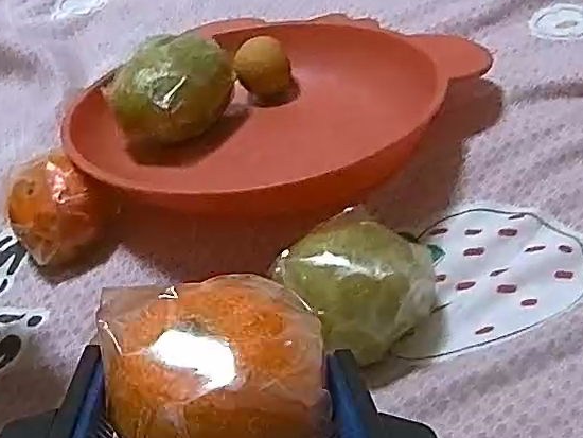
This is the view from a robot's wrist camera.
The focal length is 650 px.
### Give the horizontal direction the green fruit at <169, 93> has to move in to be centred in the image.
right

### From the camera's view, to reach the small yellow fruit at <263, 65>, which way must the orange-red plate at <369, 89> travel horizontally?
left

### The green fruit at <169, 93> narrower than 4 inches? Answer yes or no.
yes

